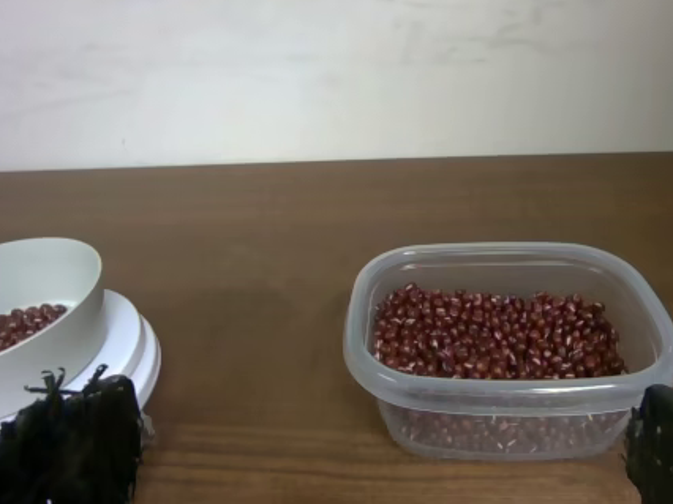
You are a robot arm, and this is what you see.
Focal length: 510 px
**Is the bowl at column 22, row 274 rightward of where the gripper currently is?**
nope

**Question for the scene: gripper goes 30 cm ahead in its facing direction — is the bowl at column 22, row 274 still beyond it?**
nope

